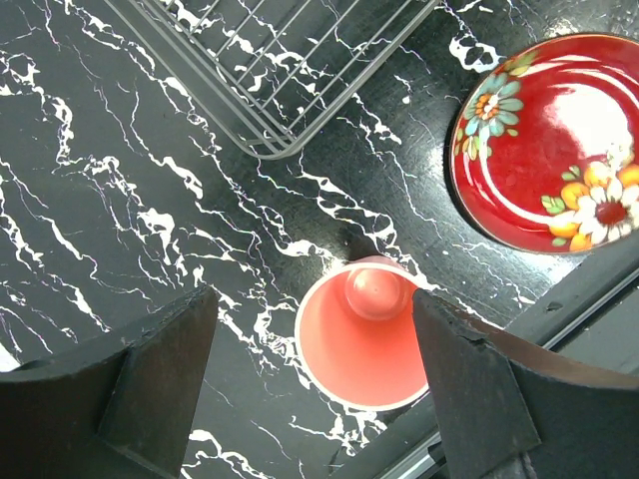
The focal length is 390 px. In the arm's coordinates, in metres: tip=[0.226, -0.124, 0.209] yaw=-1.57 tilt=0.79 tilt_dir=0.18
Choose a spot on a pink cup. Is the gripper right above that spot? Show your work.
Pink cup: pixel (361, 344)
Going straight down, the gripper lands at: (358, 245)
Gap right in the image ~ 0.008 m
Gap up in the image ~ -0.071 m
Image right, in the arm's axes = (cos(yaw), sin(yaw)) = (cos(-1.57), sin(-1.57)) = (0.001, -1.000)
Image up, in the arm's axes = (-sin(yaw), cos(yaw)) = (1.000, 0.001)
Move = gap right * image right + gap up * image up = 0.008 * (0.001, -1.000) + (-0.071) * (1.000, 0.001) = (-0.071, -0.008) m
Target = tip + move = (0.226, -0.124) + (-0.071, -0.008) = (0.155, -0.132) m
Distance to move = sqrt((-0.071)**2 + (-0.008)**2) = 0.071 m
Lined up (within 0.02 m)? 0.071 >= 0.02, so no
